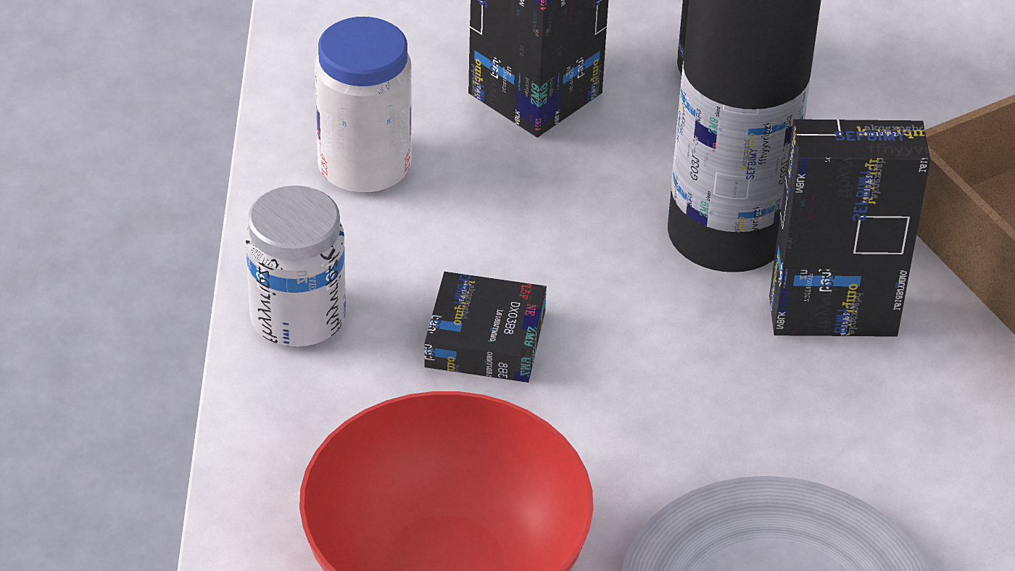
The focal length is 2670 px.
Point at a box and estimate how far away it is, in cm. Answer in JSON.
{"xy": [485, 327], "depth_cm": 183.6}
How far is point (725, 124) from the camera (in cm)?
182.3
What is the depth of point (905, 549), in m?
1.720
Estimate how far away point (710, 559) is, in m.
1.724
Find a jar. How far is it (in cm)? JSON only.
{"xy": [296, 266], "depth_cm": 179.5}
